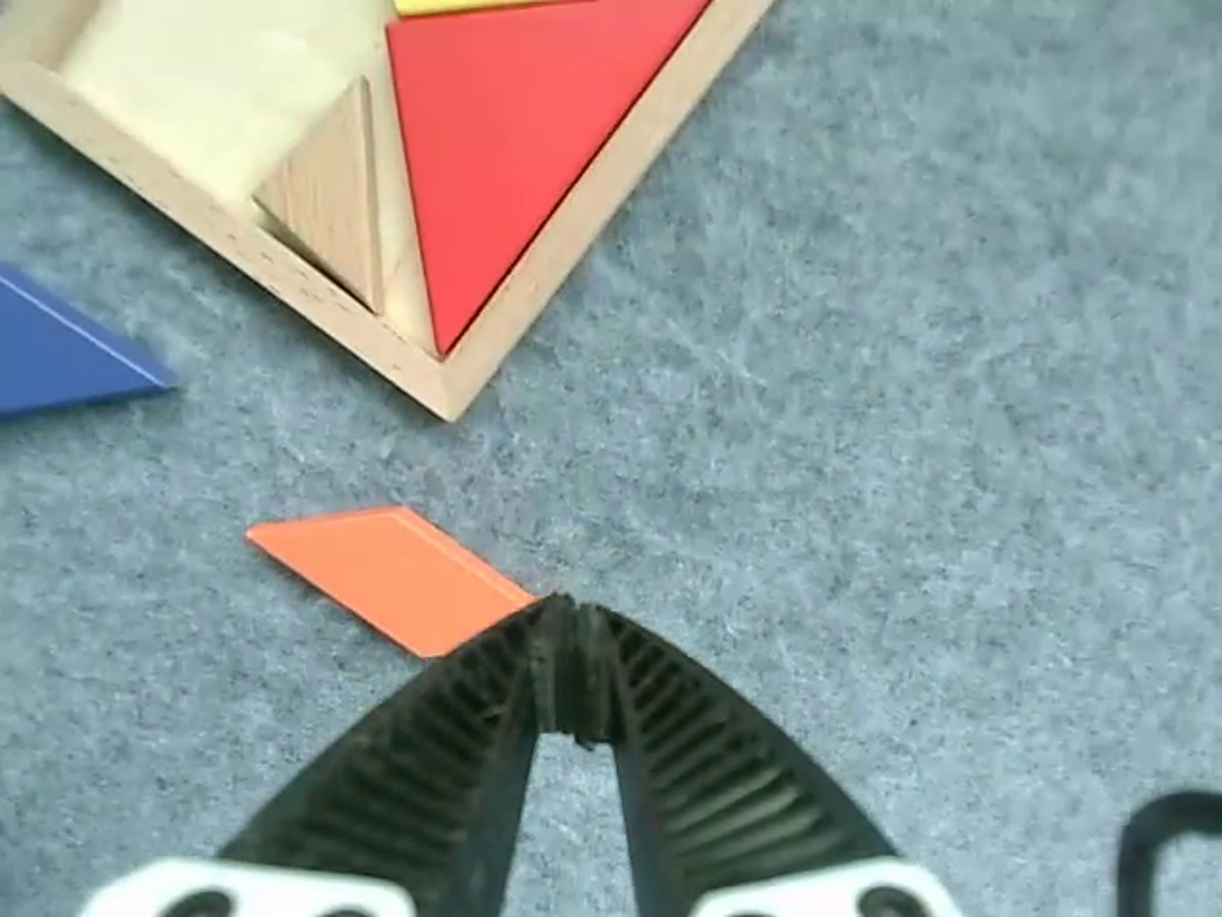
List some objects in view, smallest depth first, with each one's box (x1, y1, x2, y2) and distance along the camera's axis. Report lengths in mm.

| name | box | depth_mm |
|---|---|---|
| red triangle block | [388, 0, 708, 353] | 179 |
| blue triangle block | [0, 264, 178, 418] | 182 |
| natural wood triangle block | [254, 78, 384, 313] | 183 |
| wooden puzzle tray | [0, 0, 773, 420] | 186 |
| orange parallelogram block | [248, 508, 535, 657] | 192 |

